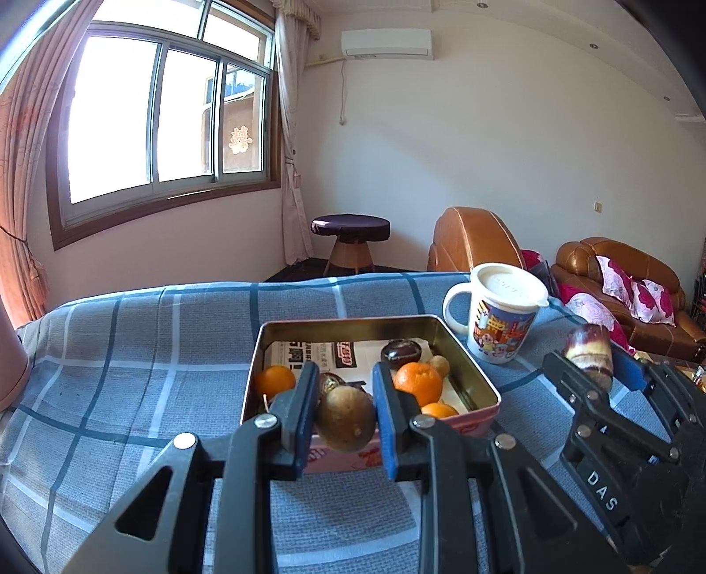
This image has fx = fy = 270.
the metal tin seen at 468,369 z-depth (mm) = 236
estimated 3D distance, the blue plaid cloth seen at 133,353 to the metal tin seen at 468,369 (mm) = 384
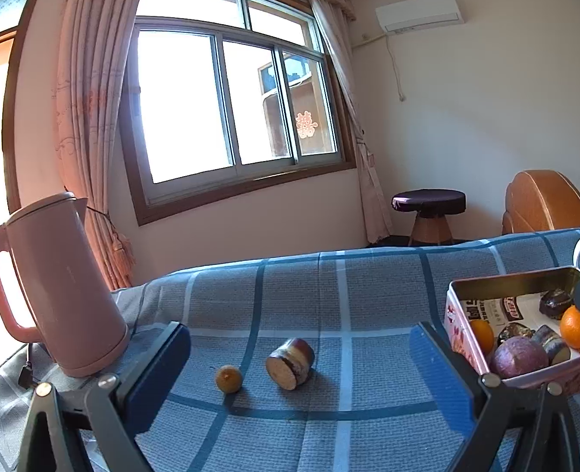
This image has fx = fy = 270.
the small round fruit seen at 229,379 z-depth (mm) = 207
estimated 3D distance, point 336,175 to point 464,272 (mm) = 1877
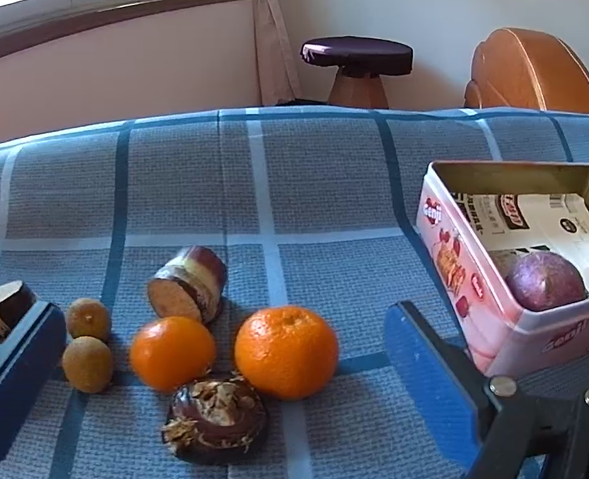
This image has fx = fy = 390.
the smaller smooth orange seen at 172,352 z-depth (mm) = 162
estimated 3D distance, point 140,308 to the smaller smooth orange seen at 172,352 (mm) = 64
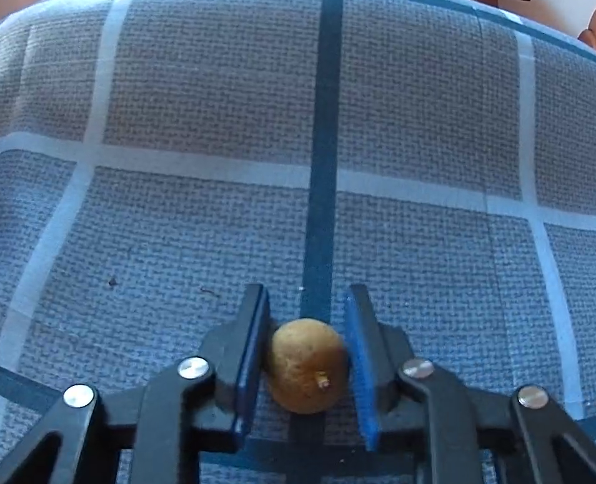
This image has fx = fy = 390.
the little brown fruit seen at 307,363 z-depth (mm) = 100
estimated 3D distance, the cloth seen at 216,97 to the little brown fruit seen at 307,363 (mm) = 114
